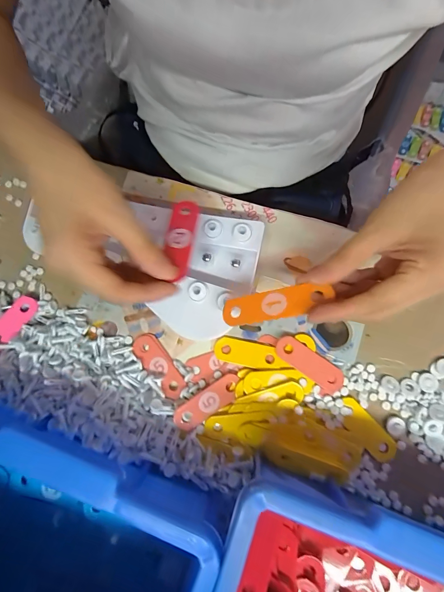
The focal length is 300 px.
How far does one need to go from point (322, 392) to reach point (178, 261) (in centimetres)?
17.6

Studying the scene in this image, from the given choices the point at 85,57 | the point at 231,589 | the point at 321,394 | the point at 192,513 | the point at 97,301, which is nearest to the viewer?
the point at 231,589

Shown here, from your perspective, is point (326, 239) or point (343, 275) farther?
point (326, 239)

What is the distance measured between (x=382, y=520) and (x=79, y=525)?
0.247 metres

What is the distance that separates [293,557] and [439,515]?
0.435 feet

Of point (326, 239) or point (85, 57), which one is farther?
point (85, 57)

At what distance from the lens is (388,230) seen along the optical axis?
0.619 feet

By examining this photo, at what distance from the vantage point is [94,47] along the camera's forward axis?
82.3 centimetres

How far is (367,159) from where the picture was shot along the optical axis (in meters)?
0.592

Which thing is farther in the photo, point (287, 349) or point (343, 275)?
point (287, 349)

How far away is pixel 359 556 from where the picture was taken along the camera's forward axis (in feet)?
0.776

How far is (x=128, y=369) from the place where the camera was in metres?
0.278

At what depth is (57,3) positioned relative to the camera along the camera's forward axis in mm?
764

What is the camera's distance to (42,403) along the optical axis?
0.266 m

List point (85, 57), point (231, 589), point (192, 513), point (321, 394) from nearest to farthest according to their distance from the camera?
point (231, 589), point (192, 513), point (321, 394), point (85, 57)

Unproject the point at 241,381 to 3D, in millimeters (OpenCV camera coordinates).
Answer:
(18, 78, 274)

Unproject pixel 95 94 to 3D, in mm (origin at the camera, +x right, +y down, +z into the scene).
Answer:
(-236, -377, 560)

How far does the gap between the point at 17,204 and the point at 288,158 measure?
12.00 inches

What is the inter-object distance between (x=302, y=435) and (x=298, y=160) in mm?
283

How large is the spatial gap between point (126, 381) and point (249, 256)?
0.163 m

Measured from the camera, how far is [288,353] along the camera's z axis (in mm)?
275

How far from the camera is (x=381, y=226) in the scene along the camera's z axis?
191 mm

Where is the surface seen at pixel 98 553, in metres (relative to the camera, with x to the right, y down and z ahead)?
(-0.106, 0.221, 0.256)
